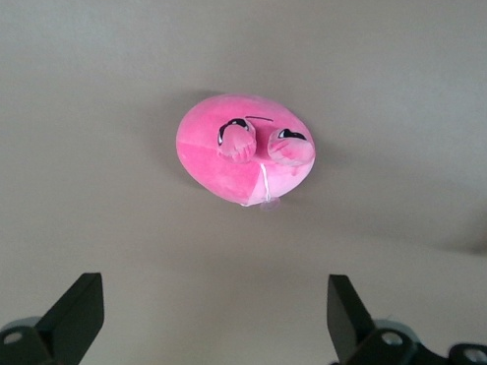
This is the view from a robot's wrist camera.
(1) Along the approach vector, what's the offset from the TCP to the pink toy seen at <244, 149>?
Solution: 25cm.
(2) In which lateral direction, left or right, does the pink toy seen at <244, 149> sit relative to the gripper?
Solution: Right.
